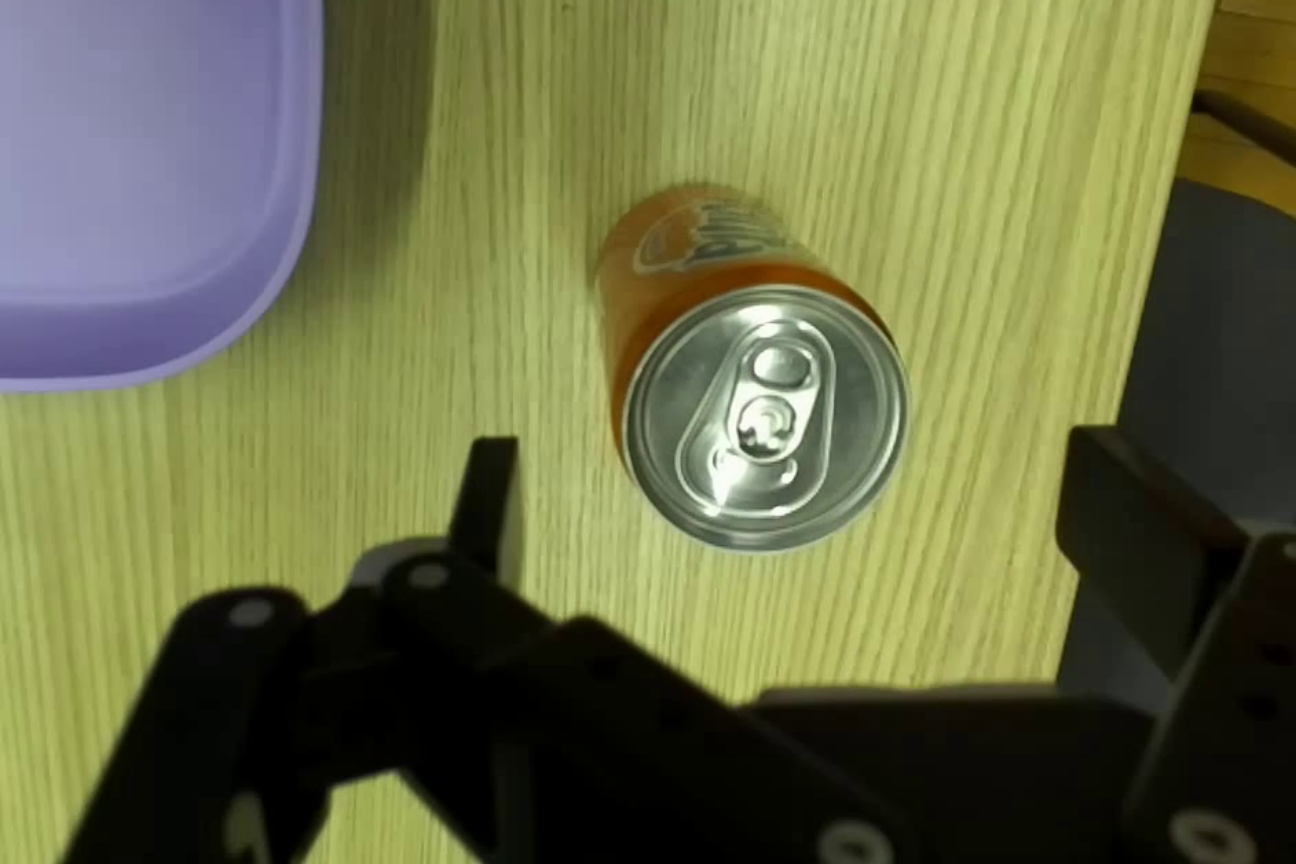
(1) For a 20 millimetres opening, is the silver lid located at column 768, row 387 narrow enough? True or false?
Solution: false
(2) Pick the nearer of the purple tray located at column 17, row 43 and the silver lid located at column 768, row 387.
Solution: silver lid
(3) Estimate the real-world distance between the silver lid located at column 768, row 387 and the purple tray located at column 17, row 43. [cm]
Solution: 20.8
